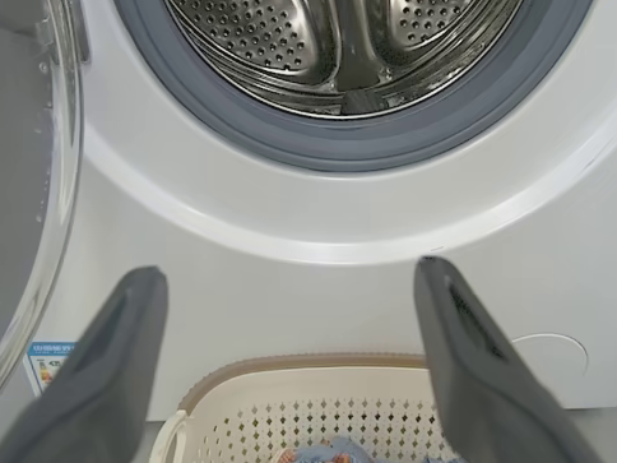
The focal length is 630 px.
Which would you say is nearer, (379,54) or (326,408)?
(326,408)

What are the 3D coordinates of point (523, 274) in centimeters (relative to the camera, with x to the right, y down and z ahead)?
(17.6, 3.6, 52.0)

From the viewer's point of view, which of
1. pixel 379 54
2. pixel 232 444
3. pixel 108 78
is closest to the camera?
pixel 108 78

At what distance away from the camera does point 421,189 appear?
19.18 inches

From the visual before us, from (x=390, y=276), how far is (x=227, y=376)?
0.503 feet

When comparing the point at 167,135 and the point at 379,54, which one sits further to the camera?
the point at 379,54

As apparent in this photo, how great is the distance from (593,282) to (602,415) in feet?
0.631

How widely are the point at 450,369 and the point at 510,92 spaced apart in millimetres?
392

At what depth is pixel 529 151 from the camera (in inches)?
18.45

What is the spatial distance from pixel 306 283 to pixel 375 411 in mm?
133

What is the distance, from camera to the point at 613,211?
48.5 cm

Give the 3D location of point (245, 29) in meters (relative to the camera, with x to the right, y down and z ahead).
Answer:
(-0.068, -0.216, 0.661)

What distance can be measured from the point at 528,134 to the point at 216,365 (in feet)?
1.064

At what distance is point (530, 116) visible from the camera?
454 millimetres

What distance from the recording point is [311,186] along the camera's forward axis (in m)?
0.481

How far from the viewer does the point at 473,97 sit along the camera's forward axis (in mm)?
443

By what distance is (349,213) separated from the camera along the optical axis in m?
0.497

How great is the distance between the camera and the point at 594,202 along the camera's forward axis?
0.479m

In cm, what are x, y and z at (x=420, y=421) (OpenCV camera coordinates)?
(9.6, 16.3, 55.8)

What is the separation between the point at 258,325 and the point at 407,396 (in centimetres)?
13.9

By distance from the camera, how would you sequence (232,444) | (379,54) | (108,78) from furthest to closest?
(379,54) → (232,444) → (108,78)

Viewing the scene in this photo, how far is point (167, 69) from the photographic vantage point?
412 millimetres

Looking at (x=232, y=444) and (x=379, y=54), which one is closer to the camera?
(x=232, y=444)
